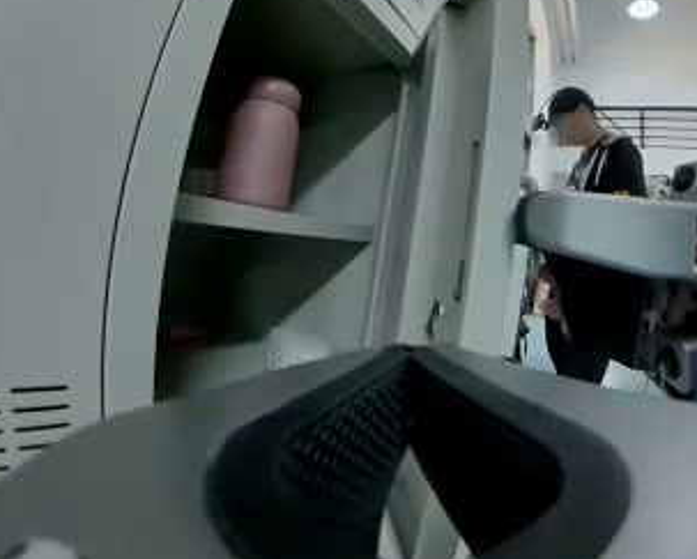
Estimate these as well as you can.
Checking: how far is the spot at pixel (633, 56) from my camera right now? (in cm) 393.8 cm
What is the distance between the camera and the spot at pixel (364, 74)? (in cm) 43.7 cm
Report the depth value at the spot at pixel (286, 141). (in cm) 34.4 cm
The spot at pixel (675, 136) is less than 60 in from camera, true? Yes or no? no
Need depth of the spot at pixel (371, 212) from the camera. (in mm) 463 mm
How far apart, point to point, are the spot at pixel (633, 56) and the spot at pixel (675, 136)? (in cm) 166.7 cm
